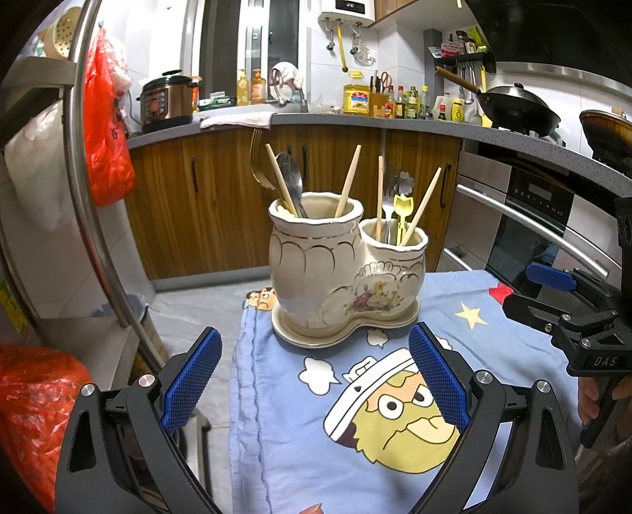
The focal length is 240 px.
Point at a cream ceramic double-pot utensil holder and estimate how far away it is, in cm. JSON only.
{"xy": [340, 268], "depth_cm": 20.4}
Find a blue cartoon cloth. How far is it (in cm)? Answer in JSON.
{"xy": [316, 455], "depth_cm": 15.4}
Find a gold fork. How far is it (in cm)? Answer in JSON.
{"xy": [262, 179], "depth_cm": 21.5}
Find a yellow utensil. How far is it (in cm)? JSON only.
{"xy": [403, 209], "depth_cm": 27.3}
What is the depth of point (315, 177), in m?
1.017
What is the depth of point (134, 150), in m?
0.721
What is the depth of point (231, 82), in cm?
119.4
